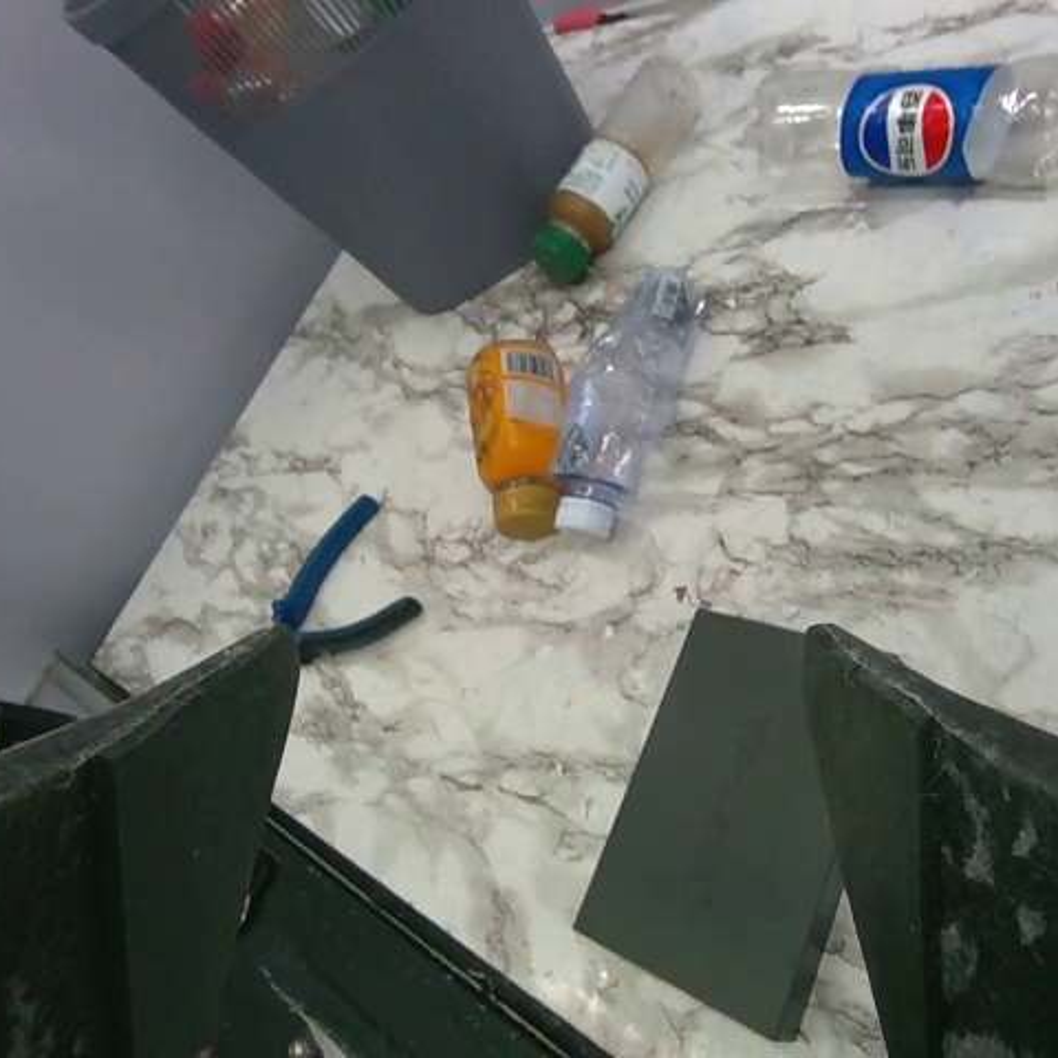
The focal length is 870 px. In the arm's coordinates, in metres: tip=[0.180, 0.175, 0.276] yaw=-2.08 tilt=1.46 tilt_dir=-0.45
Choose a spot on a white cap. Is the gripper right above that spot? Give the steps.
White cap: pixel (578, 516)
Where the gripper would land: (905, 896)
Error right in the image ≈ -0.127 m
Error up in the image ≈ 0.207 m
Image right, in the arm's axes = (cos(yaw), sin(yaw)) = (cos(-2.08), sin(-2.08)) = (-0.487, -0.873)
Image up, in the arm's axes = (-sin(yaw), cos(yaw)) = (0.873, -0.487)
Move = error right · image right + error up · image up = -0.127 · (-0.487, -0.873) + 0.207 · (0.873, -0.487) = (0.243, 0.010) m
New position = tip + move = (0.180, 0.175) + (0.243, 0.010) = (0.423, 0.185) m
Distance to move = √(0.243² + 0.010²) = 0.243 m
Lined up (within 0.02 m)? 0.243 ≥ 0.02, so no
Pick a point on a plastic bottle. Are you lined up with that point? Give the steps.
Plastic bottle: pixel (1048, 120)
Where the gripper would land: (905, 896)
Error right in the image ≈ 0.157 m
Error up in the image ≈ 0.350 m
Image right, in the arm's axes = (cos(yaw), sin(yaw)) = (cos(-2.08), sin(-2.08)) = (-0.487, -0.873)
Image up, in the arm's axes = (-sin(yaw), cos(yaw)) = (0.873, -0.487)
Move = error right · image right + error up · image up = 0.157 · (-0.487, -0.873) + 0.350 · (0.873, -0.487) = (0.229, -0.308) m
New position = tip + move = (0.180, 0.175) + (0.229, -0.308) = (0.409, -0.133) m
Distance to move = √(0.229² + (-0.308)²) = 0.384 m
Lined up (within 0.02 m)? 0.384 ≥ 0.02, so no
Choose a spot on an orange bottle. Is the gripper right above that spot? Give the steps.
Orange bottle: pixel (514, 375)
Where the gripper would land: (905, 896)
Error right in the image ≈ -0.151 m
Error up in the image ≈ 0.299 m
Image right, in the arm's axes = (cos(yaw), sin(yaw)) = (cos(-2.08), sin(-2.08)) = (-0.487, -0.873)
Image up, in the arm's axes = (-sin(yaw), cos(yaw)) = (0.873, -0.487)
Move = error right · image right + error up · image up = -0.151 · (-0.487, -0.873) + 0.299 · (0.873, -0.487) = (0.335, -0.014) m
New position = tip + move = (0.180, 0.175) + (0.335, -0.014) = (0.515, 0.161) m
Distance to move = √(0.335² + (-0.014)²) = 0.335 m
Lined up (within 0.02 m)? 0.335 ≥ 0.02, so no
